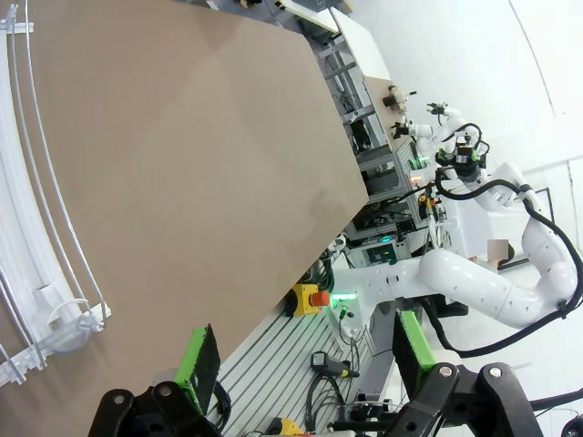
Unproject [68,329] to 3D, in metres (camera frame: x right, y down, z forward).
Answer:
(-0.222, 0.105, 0.265)

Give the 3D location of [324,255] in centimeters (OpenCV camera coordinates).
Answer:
(9.8, 9.5, 98.3)

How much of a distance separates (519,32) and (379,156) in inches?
112.44

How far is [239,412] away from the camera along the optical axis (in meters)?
0.60

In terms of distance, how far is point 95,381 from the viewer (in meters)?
0.28

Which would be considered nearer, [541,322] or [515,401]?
[515,401]

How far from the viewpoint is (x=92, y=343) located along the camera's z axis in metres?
0.29

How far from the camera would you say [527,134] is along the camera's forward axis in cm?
345.5

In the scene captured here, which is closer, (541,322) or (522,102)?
(541,322)

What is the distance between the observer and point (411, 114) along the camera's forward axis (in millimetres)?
4051

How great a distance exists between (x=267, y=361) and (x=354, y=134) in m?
3.71

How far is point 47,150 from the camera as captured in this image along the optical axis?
287 mm

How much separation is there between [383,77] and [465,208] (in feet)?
4.31

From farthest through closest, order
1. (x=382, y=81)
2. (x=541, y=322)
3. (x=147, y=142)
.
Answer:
(x=382, y=81)
(x=541, y=322)
(x=147, y=142)

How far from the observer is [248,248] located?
1.765 ft

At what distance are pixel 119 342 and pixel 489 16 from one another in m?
4.68

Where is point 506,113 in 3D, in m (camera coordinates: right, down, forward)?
(2.763, -1.425, 3.491)

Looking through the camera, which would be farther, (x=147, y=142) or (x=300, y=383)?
(x=300, y=383)

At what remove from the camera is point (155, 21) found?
0.45m

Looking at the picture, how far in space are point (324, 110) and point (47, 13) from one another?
2.550ft

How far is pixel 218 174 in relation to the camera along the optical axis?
20.31 inches

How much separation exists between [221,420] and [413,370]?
56.4 cm

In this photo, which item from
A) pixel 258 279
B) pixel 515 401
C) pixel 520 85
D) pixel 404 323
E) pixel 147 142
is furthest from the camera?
pixel 520 85
